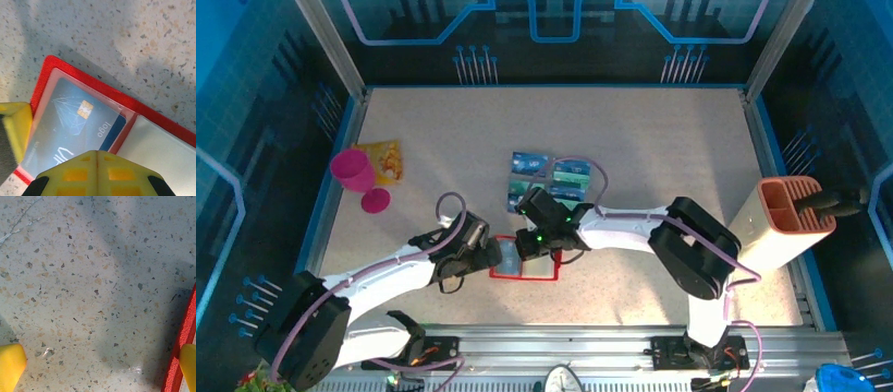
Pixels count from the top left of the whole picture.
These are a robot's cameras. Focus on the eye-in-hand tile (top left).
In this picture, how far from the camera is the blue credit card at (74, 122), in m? Roughly 0.112 m.
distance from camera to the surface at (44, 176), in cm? Approximately 6.3 cm.
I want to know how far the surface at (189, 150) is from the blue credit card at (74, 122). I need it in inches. Looks like 2.8 in.
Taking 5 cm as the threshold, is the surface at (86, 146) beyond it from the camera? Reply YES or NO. YES.
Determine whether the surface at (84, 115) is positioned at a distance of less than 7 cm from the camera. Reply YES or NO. NO.
